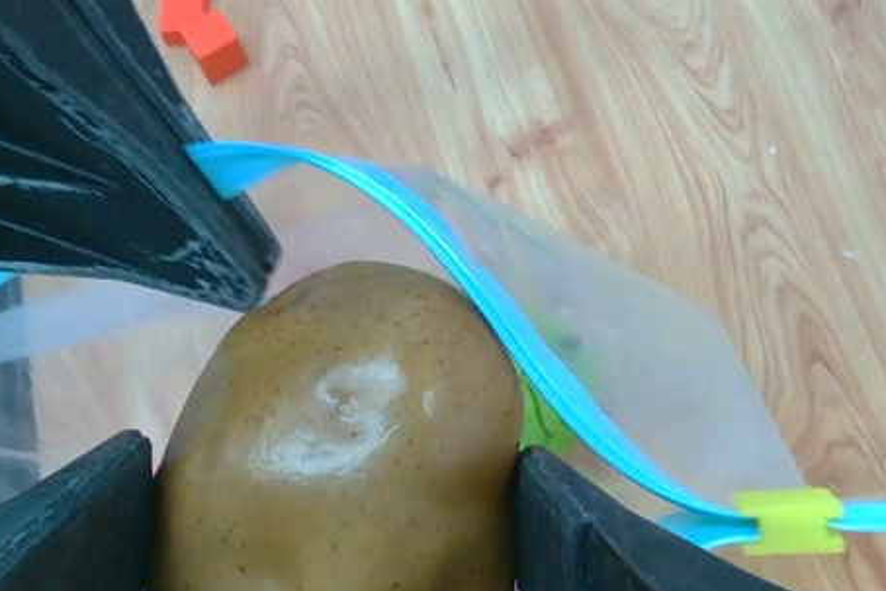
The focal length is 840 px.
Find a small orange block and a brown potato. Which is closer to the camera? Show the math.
Small orange block: pixel (196, 4), depth ≈ 47.1 cm
Brown potato: pixel (337, 517), depth ≈ 12.2 cm
Depths: 12.2 < 47.1
Closer: brown potato
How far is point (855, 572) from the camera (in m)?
0.36
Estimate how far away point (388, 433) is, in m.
0.12
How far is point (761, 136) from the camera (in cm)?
42.4
